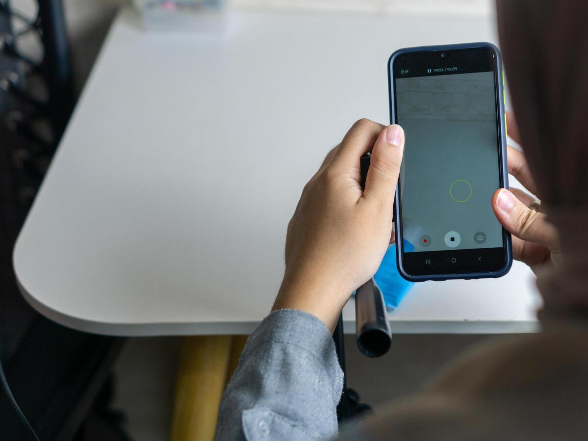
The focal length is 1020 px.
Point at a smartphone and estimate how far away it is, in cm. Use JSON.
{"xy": [450, 161], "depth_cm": 69.5}
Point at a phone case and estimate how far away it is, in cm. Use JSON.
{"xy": [502, 161], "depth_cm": 69.0}
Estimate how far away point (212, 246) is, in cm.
75.1
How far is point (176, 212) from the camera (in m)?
0.778
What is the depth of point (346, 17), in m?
1.033
